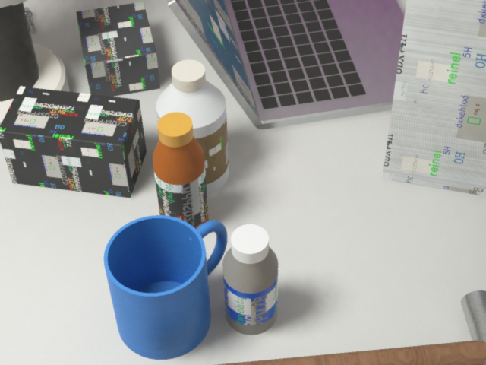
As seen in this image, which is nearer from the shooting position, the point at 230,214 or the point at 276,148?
the point at 230,214

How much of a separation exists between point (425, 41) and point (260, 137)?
0.772 feet

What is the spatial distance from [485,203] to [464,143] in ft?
0.244

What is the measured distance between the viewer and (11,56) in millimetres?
917

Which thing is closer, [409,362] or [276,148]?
[409,362]

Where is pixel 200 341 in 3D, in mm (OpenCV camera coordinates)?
(-37, 135, 789)

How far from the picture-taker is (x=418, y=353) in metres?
0.751

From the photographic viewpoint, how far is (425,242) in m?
0.860

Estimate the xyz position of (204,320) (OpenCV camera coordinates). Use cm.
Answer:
(-3.2, 11.6, 77.9)

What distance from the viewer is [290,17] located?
1.069m

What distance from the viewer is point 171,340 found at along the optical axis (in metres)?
0.761

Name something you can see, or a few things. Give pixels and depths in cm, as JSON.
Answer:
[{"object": "bottle", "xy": [180, 170], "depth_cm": 80.0}, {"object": "bolt", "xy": [30, 20], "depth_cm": 107.9}]

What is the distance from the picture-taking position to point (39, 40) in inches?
42.11

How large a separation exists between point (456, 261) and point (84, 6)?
21.58 inches

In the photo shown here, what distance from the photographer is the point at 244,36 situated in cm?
104.7

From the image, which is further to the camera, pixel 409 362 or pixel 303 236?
pixel 303 236

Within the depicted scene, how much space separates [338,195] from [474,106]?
0.162 metres

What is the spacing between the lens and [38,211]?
89.4 cm
